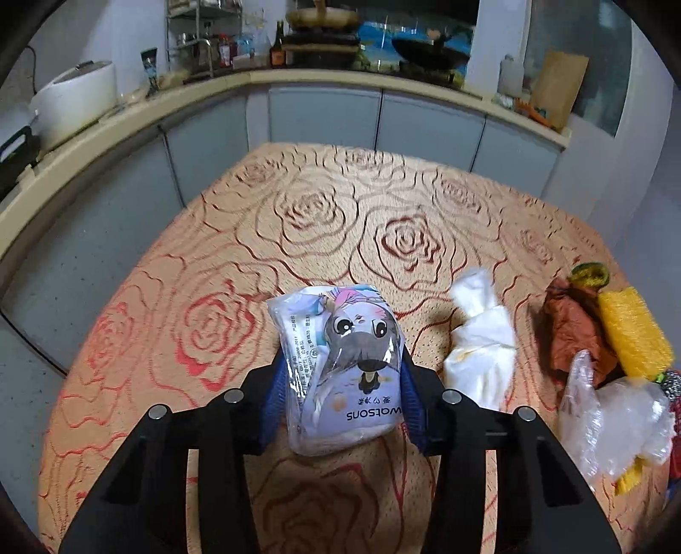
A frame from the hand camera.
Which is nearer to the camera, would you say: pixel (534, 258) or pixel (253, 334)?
Pixel (253, 334)

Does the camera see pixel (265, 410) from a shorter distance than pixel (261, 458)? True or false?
True

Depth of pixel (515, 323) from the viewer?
Around 0.174 metres

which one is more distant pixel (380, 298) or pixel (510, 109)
Pixel (510, 109)

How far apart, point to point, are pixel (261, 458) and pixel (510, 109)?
Around 1.249 metres

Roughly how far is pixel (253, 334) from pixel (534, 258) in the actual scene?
Around 0.287 metres

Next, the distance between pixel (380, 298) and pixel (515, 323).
Around 0.140 metres

